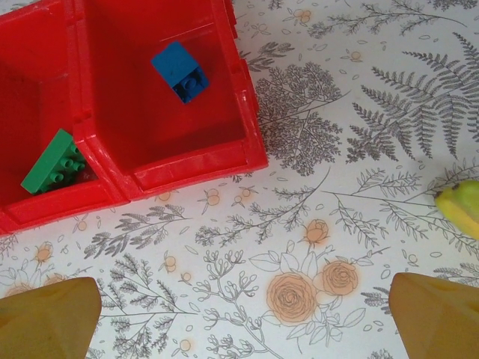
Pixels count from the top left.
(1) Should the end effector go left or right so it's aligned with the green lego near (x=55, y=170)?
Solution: Left.
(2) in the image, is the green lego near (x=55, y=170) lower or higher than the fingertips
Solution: The green lego near (x=55, y=170) is higher in the image.
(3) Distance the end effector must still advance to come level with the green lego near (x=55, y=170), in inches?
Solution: It's 6.9 in.
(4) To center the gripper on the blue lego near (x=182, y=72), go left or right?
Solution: The answer is left.
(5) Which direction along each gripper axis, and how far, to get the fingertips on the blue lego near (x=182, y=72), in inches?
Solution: Shift 2.0 in left, 1.9 in up and 7.8 in forward.
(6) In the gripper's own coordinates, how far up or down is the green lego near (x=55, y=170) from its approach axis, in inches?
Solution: Move the gripper 1.3 in down.
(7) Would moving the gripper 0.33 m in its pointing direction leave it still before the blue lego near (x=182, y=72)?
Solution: No
